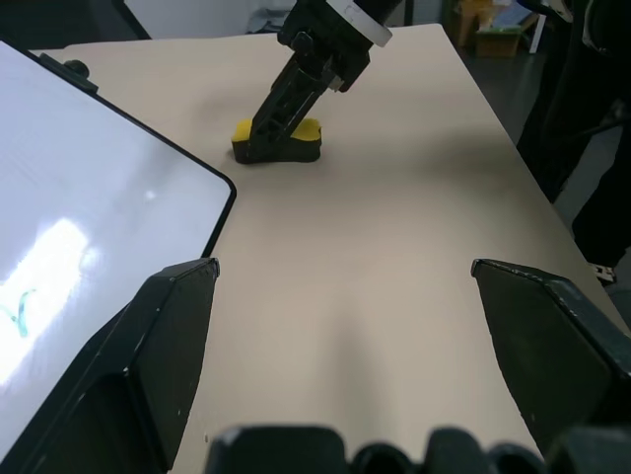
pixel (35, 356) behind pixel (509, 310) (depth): 0.05 m
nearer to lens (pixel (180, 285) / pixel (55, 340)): pixel (180, 285)
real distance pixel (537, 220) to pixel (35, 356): 0.29 m
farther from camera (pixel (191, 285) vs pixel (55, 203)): pixel (55, 203)
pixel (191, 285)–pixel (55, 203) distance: 0.13 m
